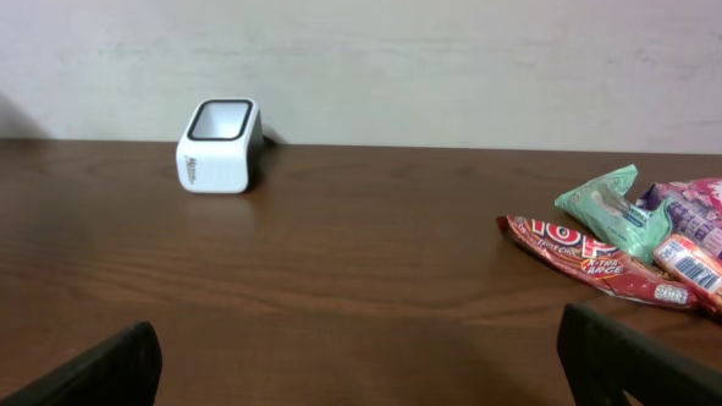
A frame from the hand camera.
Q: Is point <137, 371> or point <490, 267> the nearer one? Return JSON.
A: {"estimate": "point <137, 371>"}
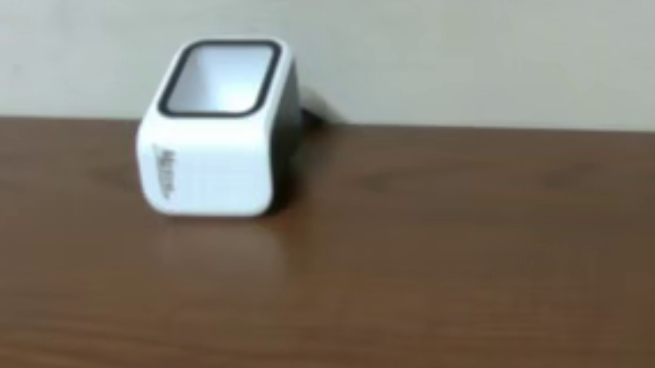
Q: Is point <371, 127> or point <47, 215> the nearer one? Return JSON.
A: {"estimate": "point <47, 215>"}
